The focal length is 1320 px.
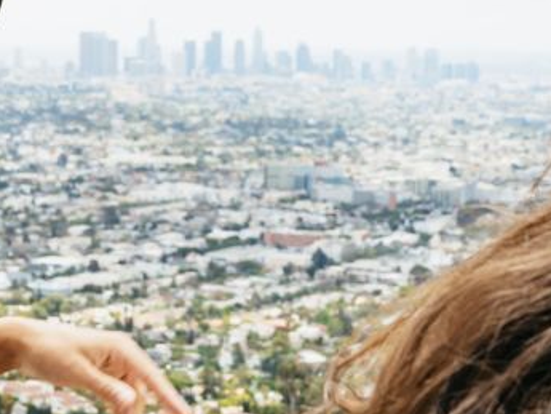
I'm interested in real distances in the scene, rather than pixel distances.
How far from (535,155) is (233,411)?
130 centimetres

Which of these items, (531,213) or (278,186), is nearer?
(531,213)

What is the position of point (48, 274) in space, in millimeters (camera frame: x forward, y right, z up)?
(2866, -497, -147)

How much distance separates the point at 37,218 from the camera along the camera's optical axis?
3198mm

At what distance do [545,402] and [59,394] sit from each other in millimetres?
1638

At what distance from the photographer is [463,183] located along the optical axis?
9.59 ft

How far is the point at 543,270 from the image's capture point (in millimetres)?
630

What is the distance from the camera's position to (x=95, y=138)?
3777 millimetres

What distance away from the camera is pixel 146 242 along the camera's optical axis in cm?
313

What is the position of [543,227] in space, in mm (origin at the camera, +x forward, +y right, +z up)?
(686, 137, -11)

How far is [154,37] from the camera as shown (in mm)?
4774

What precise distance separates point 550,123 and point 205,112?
11.5ft

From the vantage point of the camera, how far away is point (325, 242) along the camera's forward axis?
10.3 ft

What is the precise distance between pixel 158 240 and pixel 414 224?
618mm

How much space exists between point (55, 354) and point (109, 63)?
3293mm

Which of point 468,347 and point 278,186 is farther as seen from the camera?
point 278,186

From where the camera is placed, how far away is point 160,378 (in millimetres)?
1329

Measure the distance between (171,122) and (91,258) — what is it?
1.23 metres

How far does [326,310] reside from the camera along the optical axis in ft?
8.76

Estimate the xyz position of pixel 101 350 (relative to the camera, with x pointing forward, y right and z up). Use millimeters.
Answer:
(1363, -181, -149)
